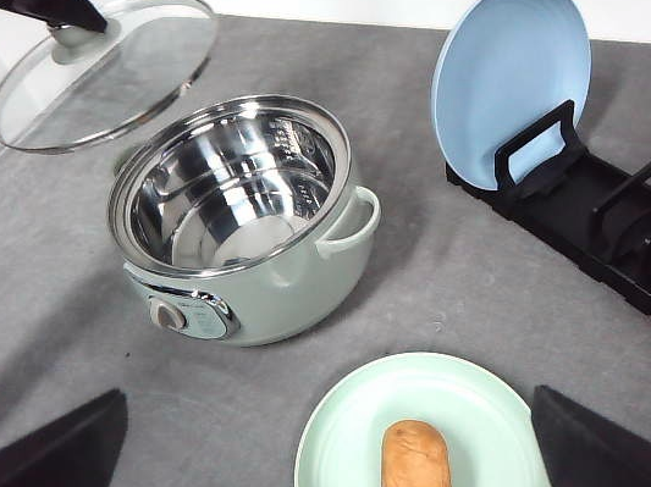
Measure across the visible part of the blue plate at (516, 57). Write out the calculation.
True size ≈ 18.7 cm
Opposite edges: (438, 136), (580, 17)
Size in the image = sqrt((580 - 438)^2 + (136 - 17)^2) = 185 px
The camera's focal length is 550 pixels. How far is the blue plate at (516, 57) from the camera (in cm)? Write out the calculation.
Distance = focal length * true size / size in the image = 550 * 18.7 / 185 = 55.6 cm
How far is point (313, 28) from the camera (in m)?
0.911
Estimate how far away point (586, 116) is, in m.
0.654
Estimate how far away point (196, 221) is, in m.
0.614
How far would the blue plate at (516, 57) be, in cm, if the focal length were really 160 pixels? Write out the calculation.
Distance = focal length * true size / size in the image = 160 * 18.7 / 185 = 16.2 cm
